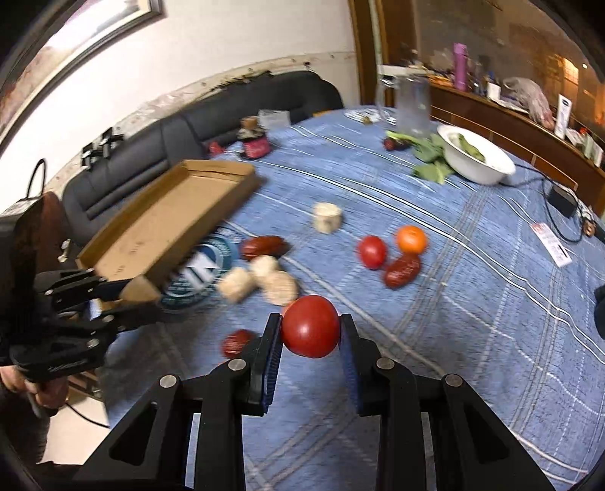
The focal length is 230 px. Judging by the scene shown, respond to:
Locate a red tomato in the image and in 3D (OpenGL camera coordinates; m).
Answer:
[310,331], at (0.004, -0.039, -0.102)

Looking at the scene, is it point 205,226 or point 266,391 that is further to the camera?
point 205,226

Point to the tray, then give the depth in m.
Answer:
(162, 223), 0.339 m

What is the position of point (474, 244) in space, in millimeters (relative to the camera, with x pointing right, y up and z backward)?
(202, 4, -221)

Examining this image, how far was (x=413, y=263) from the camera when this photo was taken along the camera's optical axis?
0.197m

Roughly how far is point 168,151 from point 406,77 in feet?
3.724

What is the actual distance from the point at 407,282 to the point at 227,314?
17.6cm

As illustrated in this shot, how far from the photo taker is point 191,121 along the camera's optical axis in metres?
1.012

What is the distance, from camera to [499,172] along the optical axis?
0.813 ft

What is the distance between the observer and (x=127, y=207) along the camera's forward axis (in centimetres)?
34.2

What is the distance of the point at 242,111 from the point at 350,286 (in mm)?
1223

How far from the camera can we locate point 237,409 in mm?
59

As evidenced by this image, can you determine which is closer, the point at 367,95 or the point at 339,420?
the point at 339,420

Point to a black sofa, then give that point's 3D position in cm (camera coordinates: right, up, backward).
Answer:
(188, 127), at (-60.0, 62.9, -101.5)

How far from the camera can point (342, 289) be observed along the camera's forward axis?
0.709 feet

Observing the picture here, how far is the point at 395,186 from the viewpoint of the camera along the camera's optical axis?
1.015ft

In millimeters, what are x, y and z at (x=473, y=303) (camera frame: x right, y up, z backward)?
(164, -54, -176)

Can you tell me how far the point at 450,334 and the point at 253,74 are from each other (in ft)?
5.227

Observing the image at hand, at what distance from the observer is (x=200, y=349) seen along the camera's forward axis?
0.190 meters

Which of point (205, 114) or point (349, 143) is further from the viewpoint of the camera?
point (205, 114)
